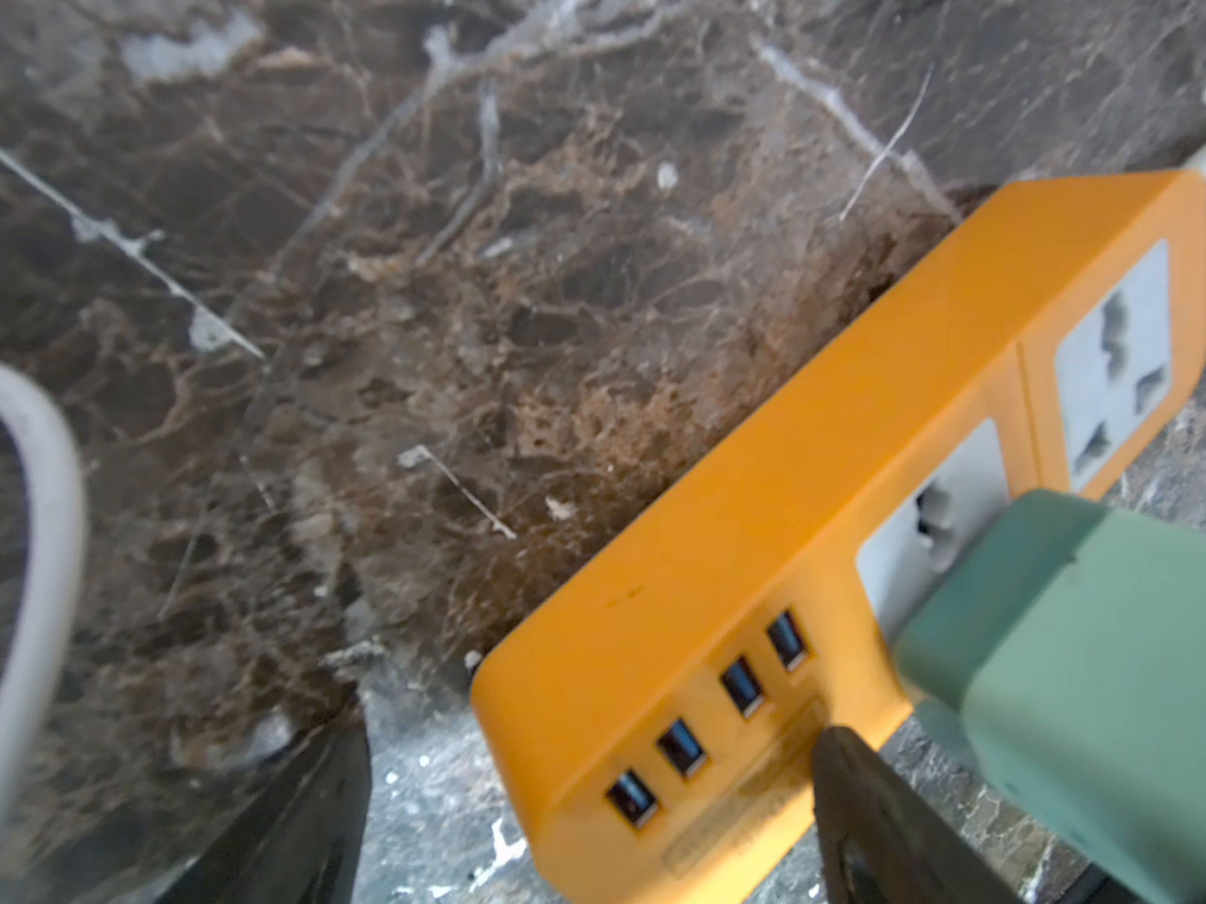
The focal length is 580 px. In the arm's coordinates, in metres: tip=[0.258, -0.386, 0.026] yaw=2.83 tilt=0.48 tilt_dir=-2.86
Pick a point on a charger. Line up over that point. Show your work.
Charger: at (1161, 723)
Where the gripper would land: (582, 759)
Gap right in the picture ≈ 0.052 m
Gap up in the picture ≈ 0.023 m
Picture right, in the arm's axes = (cos(yaw), sin(yaw)) = (cos(2.83), sin(2.83)) = (-0.952, 0.307)
Picture up, in the arm's axes = (-sin(yaw), cos(yaw)) = (-0.307, -0.952)
Move = gap right · picture right + gap up · picture up = 0.052 · (-0.952, 0.307) + 0.023 · (-0.307, -0.952) = (-0.057, -0.006) m
Goal = tip + move = (0.258, -0.386) + (-0.057, -0.006) = (0.201, -0.392) m
Length of the move = √((-0.057)² + (-0.006)²) = 0.057 m
Already lined up (within 0.02 m)? 0.057 ≥ 0.02, so no
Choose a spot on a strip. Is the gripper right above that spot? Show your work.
Strip: at (794, 490)
Where the gripper would land: (582, 759)
Gap right in the picture ≈ 0.034 m
Gap up in the picture ≈ 0.040 m
Picture right, in the arm's axes = (cos(yaw), sin(yaw)) = (cos(2.83), sin(2.83)) = (-0.952, 0.307)
Picture up, in the arm's axes = (-sin(yaw), cos(yaw)) = (-0.307, -0.952)
Move = gap right · picture right + gap up · picture up = 0.034 · (-0.952, 0.307) + 0.040 · (-0.307, -0.952) = (-0.045, -0.028) m
Goal = tip + move = (0.258, -0.386) + (-0.045, -0.028) = (0.213, -0.414) m
Length of the move = √((-0.045)² + (-0.028)²) = 0.053 m
Lined up (within 0.02 m)? 0.053 ≥ 0.02, so no
